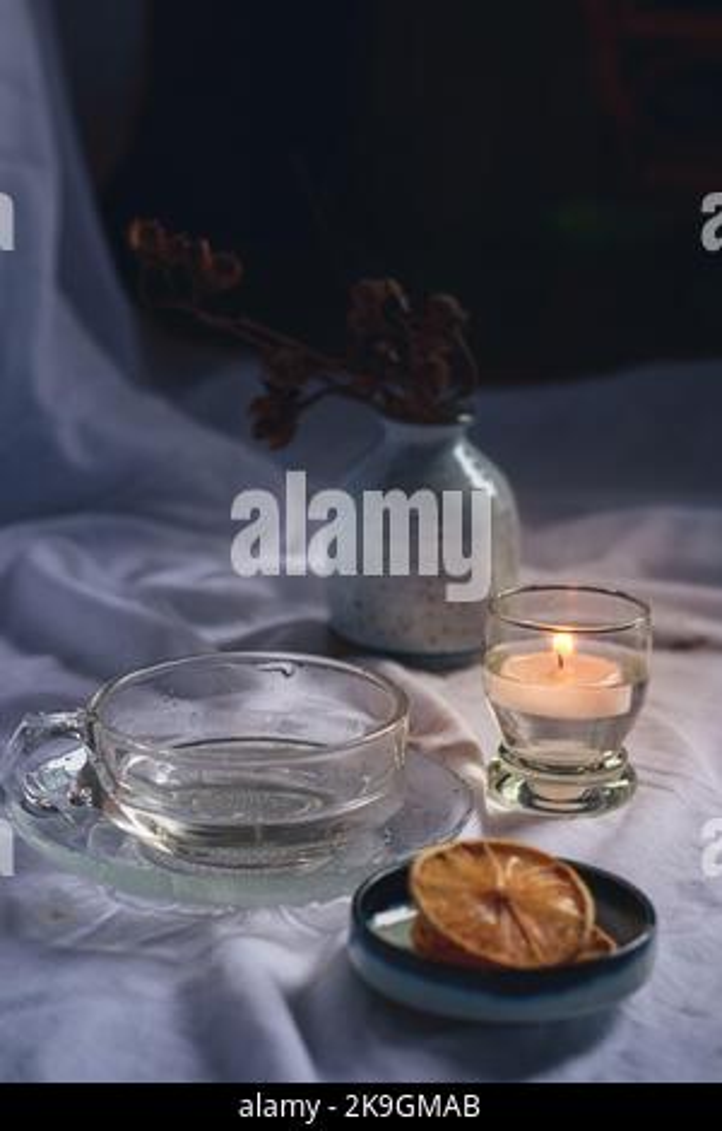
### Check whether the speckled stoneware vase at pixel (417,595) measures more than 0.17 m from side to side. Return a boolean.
False

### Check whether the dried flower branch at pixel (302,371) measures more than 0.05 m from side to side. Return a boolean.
True

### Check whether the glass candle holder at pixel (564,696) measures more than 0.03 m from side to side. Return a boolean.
True

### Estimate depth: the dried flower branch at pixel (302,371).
128.7 cm

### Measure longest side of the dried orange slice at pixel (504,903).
6.1 cm

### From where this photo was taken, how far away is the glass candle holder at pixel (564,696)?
112.4 cm

